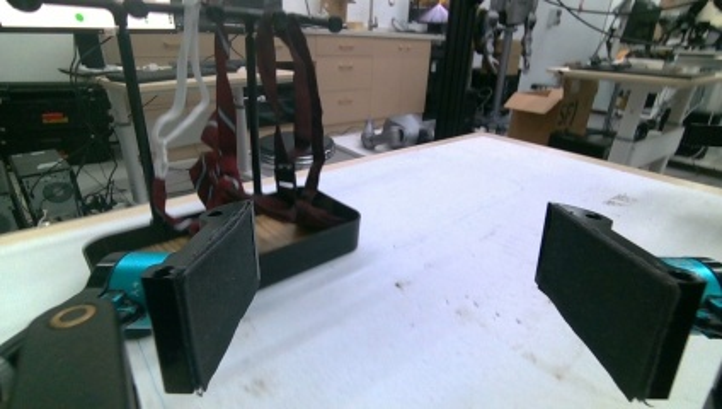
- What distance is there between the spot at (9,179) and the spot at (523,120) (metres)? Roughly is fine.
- 2.5 meters.
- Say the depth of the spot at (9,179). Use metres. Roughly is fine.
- 1.2 meters.
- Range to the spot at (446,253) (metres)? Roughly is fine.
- 0.3 meters.
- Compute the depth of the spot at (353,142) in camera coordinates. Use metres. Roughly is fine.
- 3.0 meters.
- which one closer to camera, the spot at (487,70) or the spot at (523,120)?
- The spot at (523,120).
